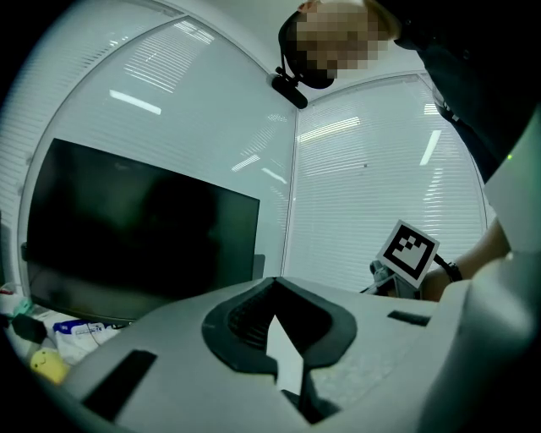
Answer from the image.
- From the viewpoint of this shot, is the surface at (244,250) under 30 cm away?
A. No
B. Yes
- A
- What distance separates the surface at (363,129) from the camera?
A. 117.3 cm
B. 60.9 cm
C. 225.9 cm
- B
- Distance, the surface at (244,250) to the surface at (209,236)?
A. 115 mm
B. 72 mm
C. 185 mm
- A
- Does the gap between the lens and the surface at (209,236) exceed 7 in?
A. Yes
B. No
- A
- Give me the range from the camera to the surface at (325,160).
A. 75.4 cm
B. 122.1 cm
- A
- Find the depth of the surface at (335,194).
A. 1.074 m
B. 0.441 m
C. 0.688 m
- C
